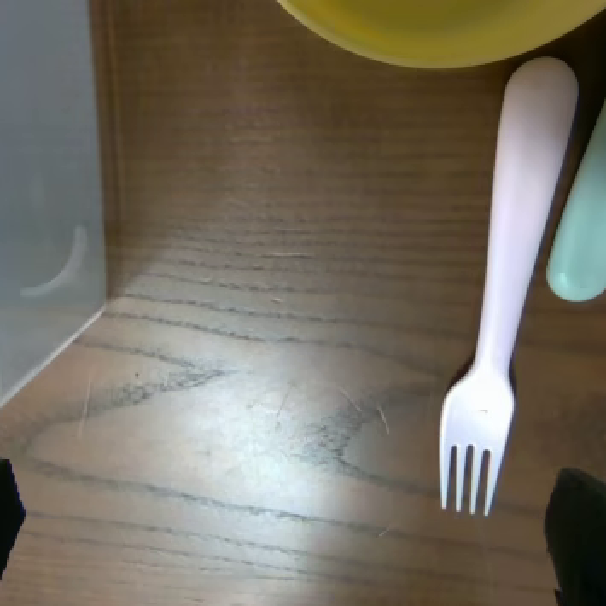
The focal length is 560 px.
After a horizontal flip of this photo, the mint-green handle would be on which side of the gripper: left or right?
left
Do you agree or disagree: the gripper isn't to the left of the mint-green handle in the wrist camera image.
disagree
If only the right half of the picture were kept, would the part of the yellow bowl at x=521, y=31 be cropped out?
no
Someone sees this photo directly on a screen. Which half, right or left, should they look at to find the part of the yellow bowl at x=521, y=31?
right
